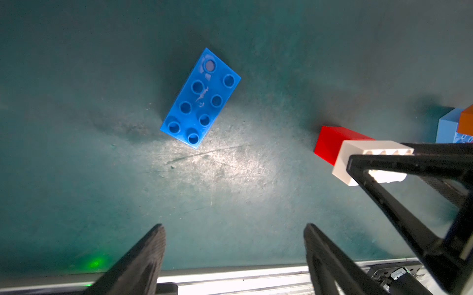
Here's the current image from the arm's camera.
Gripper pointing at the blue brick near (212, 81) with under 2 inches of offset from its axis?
No.
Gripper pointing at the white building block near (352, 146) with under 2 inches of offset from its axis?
No.
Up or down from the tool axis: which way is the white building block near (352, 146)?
Up.
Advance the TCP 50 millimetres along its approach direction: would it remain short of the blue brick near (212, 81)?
Yes.
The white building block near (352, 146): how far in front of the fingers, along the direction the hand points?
6.0 centimetres.
